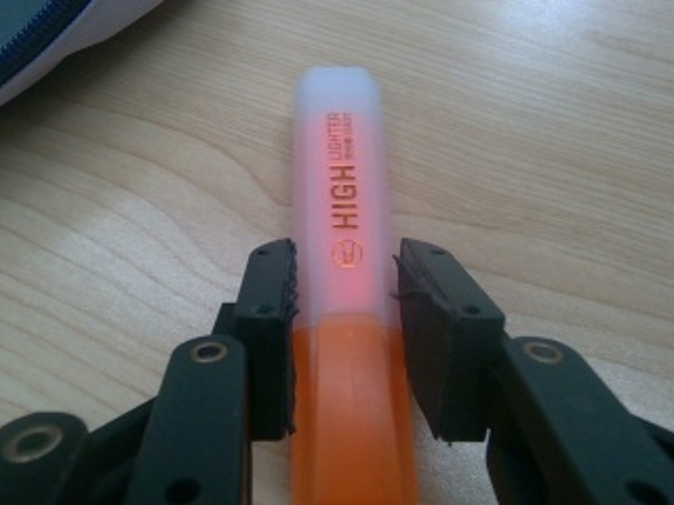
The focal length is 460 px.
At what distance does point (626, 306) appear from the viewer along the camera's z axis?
0.119m

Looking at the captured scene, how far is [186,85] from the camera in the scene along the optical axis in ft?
0.486

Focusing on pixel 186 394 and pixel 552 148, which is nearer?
pixel 186 394

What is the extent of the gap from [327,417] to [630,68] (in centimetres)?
15.8

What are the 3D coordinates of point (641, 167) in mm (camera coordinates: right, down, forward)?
(89, -25, 140)

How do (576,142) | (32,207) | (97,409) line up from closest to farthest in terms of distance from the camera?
(97,409), (32,207), (576,142)

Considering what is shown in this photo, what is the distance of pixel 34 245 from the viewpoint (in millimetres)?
118

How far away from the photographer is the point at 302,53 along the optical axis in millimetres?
157

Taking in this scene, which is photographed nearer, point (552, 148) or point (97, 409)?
point (97, 409)

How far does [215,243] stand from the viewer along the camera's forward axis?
121mm

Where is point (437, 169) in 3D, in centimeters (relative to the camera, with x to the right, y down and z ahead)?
(2.9, -2.4, 13.6)

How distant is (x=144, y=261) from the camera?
0.117 metres

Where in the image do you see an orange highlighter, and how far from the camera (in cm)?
[340, 158], 10.6 cm

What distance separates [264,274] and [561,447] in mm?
51

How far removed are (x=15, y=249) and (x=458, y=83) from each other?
0.142 m

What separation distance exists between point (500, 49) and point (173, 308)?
138 millimetres

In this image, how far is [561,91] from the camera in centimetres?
15.3

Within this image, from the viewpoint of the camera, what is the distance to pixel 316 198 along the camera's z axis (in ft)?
0.323
